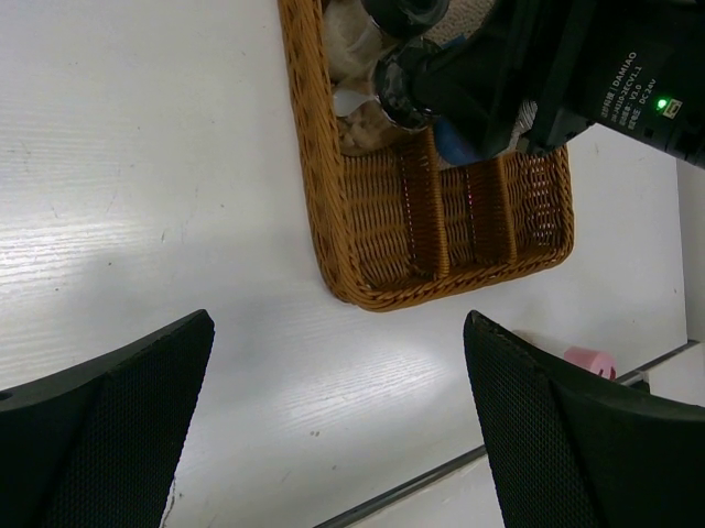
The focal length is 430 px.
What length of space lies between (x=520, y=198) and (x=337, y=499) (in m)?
0.38

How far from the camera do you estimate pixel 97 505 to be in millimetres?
83

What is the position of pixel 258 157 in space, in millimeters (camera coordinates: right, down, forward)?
(-77, -91, 355)

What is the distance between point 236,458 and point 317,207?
0.21 meters

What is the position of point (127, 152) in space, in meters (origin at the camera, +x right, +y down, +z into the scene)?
(-0.161, -0.083, 0.306)

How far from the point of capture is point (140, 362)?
3.91 inches

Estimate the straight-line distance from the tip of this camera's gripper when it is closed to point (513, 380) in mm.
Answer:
66

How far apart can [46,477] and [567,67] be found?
225 mm

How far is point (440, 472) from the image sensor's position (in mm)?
456

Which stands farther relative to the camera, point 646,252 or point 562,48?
point 646,252

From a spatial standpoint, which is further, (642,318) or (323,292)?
(642,318)

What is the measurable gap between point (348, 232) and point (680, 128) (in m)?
0.21

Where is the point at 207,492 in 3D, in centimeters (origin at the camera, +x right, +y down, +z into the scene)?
(-11.3, 17.6, 33.6)

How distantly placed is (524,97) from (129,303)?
0.935ft

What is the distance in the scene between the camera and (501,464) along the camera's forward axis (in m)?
0.11

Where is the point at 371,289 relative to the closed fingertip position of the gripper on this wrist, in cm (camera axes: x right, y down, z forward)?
(2.1, 0.0, 19.1)

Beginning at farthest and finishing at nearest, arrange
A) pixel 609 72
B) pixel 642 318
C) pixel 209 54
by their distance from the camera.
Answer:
pixel 642 318 → pixel 209 54 → pixel 609 72

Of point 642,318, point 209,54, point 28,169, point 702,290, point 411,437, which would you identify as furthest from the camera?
point 702,290

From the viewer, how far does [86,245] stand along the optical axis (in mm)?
293

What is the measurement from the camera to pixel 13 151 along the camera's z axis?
27.3cm

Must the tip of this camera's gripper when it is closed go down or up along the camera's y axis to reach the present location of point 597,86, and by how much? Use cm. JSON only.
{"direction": "up", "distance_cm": 9.8}

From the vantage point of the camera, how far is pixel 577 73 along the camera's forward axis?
0.636 ft

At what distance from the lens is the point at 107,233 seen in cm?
30.0

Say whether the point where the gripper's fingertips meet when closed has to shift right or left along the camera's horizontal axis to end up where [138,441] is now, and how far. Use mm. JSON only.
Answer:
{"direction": "left", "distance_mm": 43}

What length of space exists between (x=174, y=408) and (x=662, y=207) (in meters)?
0.82

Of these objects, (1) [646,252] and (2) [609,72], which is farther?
(1) [646,252]

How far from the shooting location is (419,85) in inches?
10.76
